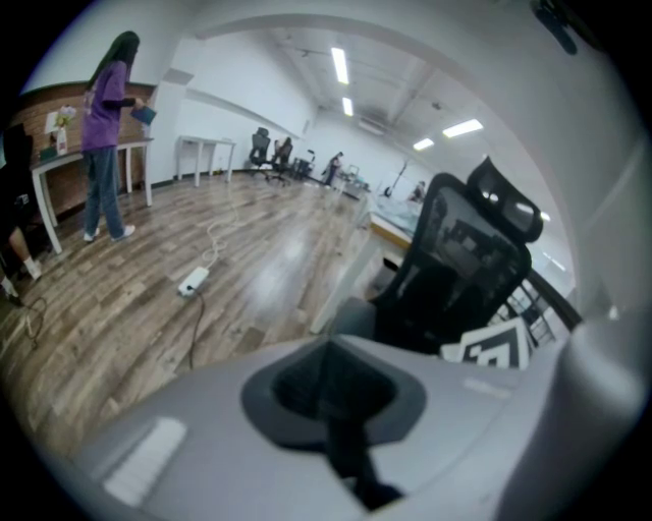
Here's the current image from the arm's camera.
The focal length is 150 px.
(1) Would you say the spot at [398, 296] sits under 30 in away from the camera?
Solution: yes
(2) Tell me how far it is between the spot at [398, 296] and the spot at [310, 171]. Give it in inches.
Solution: 231.3 in
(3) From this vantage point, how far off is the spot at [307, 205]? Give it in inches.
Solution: 114.4 in
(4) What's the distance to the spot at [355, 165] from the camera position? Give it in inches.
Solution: 194.2 in
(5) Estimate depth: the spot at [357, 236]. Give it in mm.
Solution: 2563 mm
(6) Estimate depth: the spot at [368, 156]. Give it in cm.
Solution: 469.2 cm
